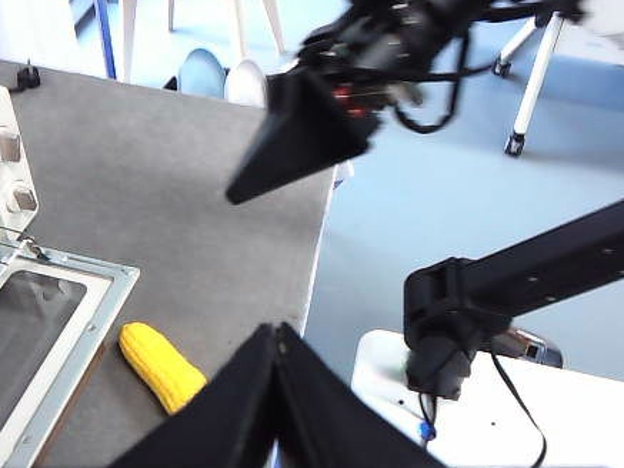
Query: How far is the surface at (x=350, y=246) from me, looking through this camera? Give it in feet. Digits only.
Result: 6.0
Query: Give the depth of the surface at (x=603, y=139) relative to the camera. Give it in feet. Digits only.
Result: 7.4
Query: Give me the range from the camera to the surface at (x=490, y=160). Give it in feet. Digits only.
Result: 7.0
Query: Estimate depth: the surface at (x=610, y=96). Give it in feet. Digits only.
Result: 8.1
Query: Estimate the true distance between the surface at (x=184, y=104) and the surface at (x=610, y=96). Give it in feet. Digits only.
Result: 6.5
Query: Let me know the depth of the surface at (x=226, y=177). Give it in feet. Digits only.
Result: 2.9
